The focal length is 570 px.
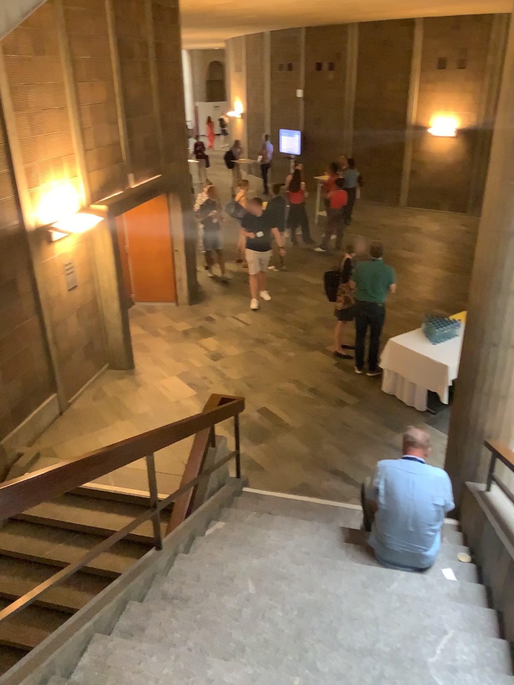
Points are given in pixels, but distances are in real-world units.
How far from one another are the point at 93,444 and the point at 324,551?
2049 mm

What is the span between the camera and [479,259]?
169 inches

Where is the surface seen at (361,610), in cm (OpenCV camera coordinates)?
(58, 150, 310)

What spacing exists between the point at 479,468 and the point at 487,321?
1.16m

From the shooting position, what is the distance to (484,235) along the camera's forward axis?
421cm

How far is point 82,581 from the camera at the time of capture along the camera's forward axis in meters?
2.81

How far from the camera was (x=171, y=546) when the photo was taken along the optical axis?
141 inches

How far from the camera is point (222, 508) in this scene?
178 inches

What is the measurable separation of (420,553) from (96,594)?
2.08m

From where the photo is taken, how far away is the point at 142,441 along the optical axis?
2912 millimetres

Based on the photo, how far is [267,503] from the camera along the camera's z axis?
4754mm

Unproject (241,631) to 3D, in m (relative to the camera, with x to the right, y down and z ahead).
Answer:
(-0.07, 1.46, 2.81)

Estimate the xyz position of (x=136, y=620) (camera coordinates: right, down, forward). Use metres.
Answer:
(-0.58, 1.38, 2.75)

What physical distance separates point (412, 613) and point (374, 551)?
69 cm

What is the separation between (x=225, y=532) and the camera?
13.2ft

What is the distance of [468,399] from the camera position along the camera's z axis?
15.1ft

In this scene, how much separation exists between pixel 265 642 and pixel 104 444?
1.24 m
